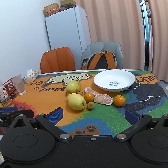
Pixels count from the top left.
Judging by depth only, is the backpack seen at <101, 61> nearer to the viewer than the white plate seen at <129, 76>? (Y/N) Answer: N
what is distance of the large yellow mango seen at <76, 101> to the camera
Measure in inches. A rough figure will do. Answer: Maybe 13 inches.
I want to know how far the surface at <151, 93> is from the large yellow mango seen at <76, 101>. Measure in inches. A rough figure will do. Answer: Close to 13 inches.
What's the camera's distance to the tissue pack seen at <31, 76>? Measure in inches. A rough figure will do. Answer: Close to 28 inches.
